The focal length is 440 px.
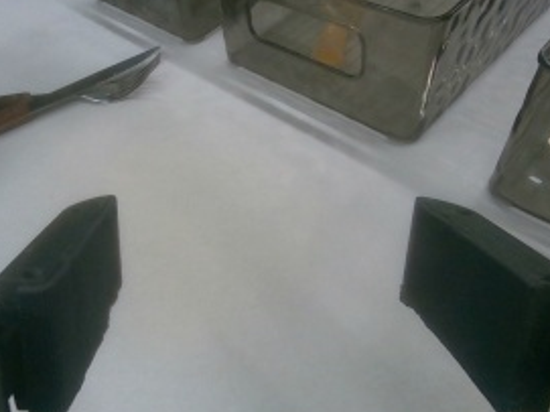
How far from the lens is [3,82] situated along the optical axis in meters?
0.329

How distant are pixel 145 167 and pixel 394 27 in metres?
0.155

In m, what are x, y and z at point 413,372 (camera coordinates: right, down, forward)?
(0.054, 0.066, 0.183)

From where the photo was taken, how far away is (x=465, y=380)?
180 millimetres

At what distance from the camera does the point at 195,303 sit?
205mm

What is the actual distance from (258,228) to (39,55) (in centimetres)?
26.6

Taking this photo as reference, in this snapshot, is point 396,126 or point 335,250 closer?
point 335,250

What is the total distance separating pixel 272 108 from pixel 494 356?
0.743 ft

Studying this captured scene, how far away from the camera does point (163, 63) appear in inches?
12.84

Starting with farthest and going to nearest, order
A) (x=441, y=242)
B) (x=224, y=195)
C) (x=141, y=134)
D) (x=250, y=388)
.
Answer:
(x=141, y=134)
(x=224, y=195)
(x=250, y=388)
(x=441, y=242)

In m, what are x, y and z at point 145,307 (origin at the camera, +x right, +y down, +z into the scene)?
(-0.062, 0.048, 0.205)

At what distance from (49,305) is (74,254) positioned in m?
0.011

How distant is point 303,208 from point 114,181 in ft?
0.372

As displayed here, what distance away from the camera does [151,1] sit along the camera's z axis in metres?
0.334

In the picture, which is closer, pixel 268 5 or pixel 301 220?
pixel 301 220

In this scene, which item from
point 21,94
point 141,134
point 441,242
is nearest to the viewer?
point 441,242

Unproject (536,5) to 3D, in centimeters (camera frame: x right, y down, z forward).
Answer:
(16.5, -12.8, 29.7)

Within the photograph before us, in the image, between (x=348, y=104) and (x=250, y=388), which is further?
(x=348, y=104)

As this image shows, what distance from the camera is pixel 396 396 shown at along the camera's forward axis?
177 millimetres

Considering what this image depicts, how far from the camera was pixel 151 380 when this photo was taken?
184 millimetres

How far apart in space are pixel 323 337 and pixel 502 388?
0.119 metres

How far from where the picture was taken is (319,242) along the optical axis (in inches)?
8.72

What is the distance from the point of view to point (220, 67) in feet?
1.036
